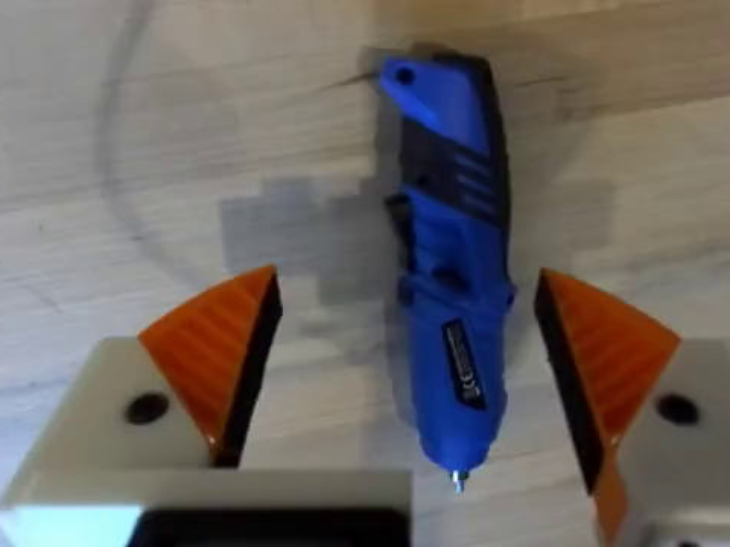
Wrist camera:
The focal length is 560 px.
Question: When you look at this picture and think about how far things are from the camera, which would you say is nearer, the surface at 528,433 or the blue screwdriver near 449,350?
Answer: blue screwdriver near 449,350

Question: How much greater is the camera distance to the surface at 309,435 than to the surface at 496,143? Answer in m. Just the number.
Answer: 0.090

Question: Give me the depth of the table near 87,198. Answer in m. Just the number.
Answer: 0.244

Question: So how far is the surface at 496,143 from the table near 87,198? Answer in m. Just the number.
Answer: 0.173

